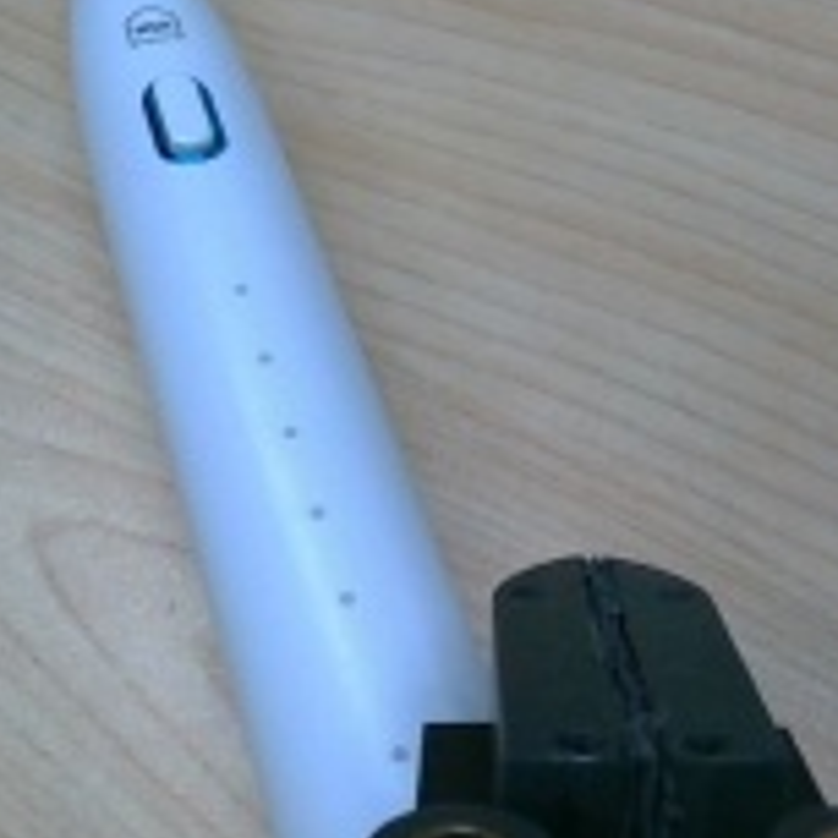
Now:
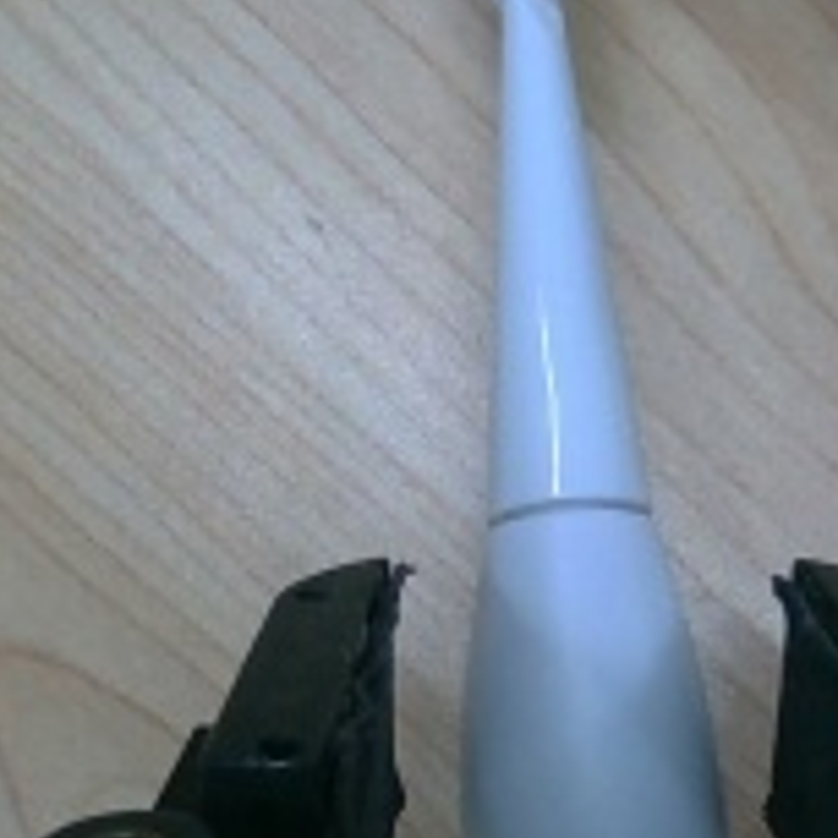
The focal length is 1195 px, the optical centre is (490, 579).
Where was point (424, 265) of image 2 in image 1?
out of view
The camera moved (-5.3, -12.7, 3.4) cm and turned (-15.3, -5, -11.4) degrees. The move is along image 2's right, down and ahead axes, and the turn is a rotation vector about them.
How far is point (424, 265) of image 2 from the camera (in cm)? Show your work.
Match in image 1: out of view, so can't triangulate
Depth by eye ~ 13.2 cm
